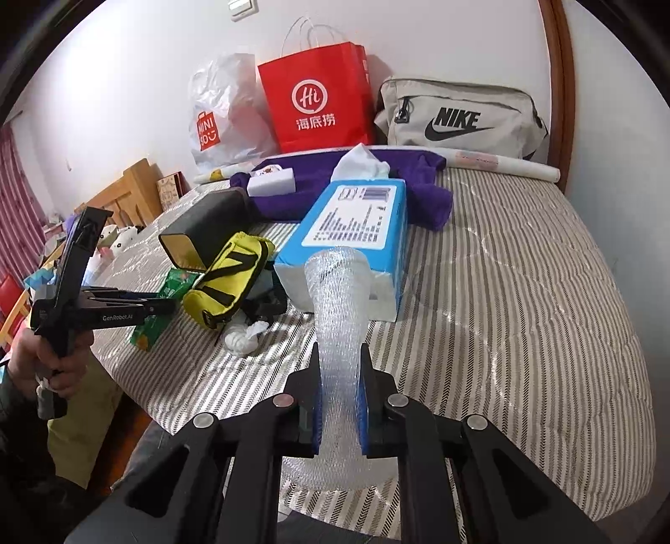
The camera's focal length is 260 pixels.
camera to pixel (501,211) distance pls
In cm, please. That's 30.5 cm.
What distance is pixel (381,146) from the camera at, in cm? About 45.1 cm from the camera.
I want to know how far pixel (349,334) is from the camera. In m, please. Looks like 0.117 m.
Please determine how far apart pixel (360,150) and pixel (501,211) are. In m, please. Roughly 0.230 m in a straight line.
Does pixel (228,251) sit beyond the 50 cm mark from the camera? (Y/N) N
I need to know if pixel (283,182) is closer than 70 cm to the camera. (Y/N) Y
